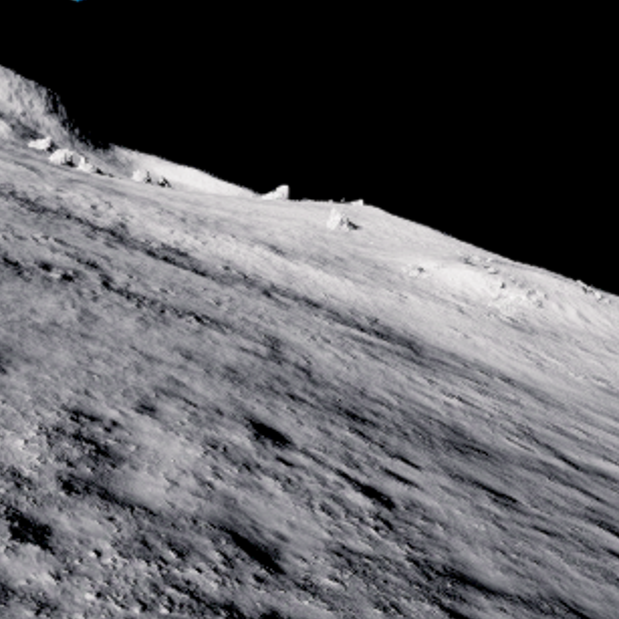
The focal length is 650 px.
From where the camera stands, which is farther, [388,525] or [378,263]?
[378,263]

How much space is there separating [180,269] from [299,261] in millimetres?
20641

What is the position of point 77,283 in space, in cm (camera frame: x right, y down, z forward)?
(-603, -62, 1853)

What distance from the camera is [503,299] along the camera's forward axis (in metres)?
52.5

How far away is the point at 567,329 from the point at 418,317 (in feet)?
54.0

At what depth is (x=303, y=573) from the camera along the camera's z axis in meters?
6.24

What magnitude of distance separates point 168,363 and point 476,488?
20.8 feet

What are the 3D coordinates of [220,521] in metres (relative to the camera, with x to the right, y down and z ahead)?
(-0.90, 2.28, 6.99)

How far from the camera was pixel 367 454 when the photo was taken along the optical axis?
10892mm

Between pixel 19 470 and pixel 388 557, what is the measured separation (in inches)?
156

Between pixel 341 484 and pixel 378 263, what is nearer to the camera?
pixel 341 484

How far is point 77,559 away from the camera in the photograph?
18.1 feet

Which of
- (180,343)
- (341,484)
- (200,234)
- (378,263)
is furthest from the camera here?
(378,263)

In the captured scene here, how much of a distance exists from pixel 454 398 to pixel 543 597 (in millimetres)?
12085

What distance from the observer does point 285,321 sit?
2385cm

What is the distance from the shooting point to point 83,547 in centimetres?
574

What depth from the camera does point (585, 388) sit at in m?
33.5

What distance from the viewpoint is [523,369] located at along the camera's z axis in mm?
33118

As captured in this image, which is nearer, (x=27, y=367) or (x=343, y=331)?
(x=27, y=367)

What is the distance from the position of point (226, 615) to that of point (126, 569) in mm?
962

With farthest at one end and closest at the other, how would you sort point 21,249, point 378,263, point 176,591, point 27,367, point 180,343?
point 378,263
point 21,249
point 180,343
point 27,367
point 176,591

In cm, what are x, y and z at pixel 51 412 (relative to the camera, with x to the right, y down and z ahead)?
(-321, 135, 879)

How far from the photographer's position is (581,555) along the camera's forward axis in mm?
8924
